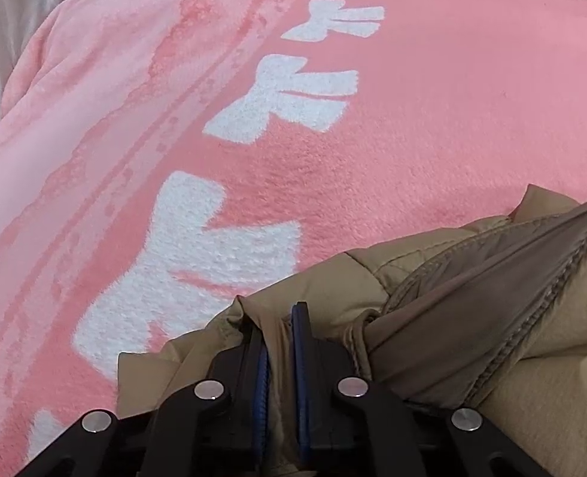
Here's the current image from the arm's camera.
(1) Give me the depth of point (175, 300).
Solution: Its depth is about 6.0 inches.
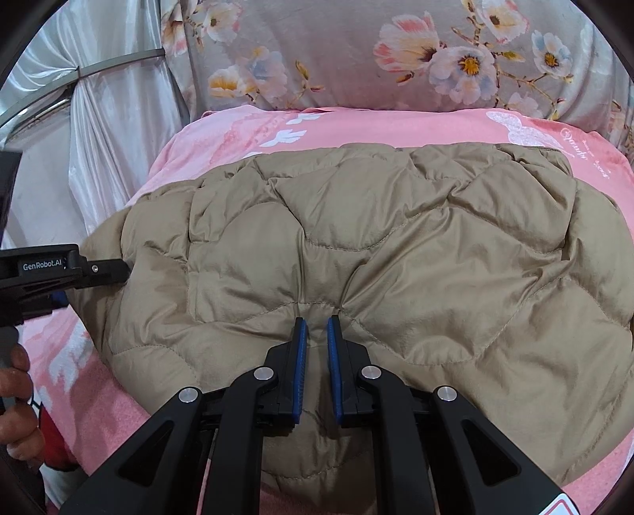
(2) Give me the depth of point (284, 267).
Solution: Its depth is about 4.9 inches.
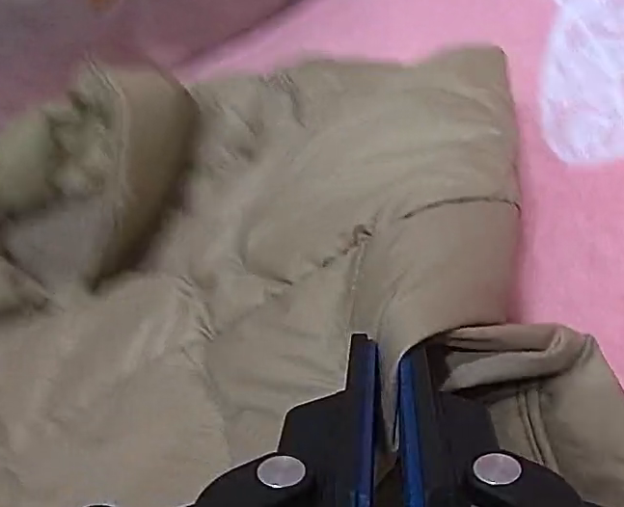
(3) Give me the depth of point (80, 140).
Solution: Its depth is about 14.0 inches.
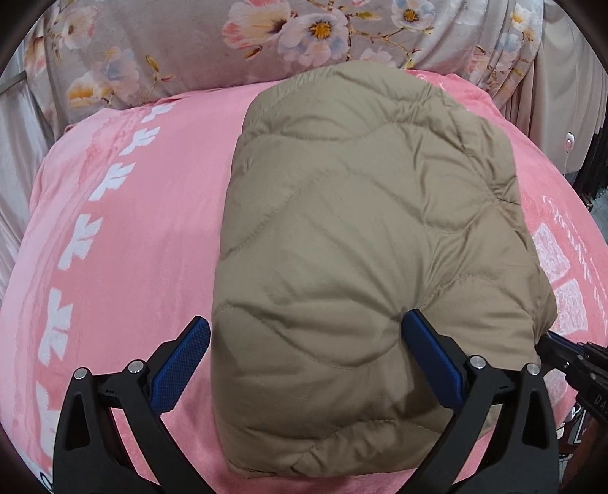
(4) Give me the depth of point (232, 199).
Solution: Its depth is about 5.7 inches.
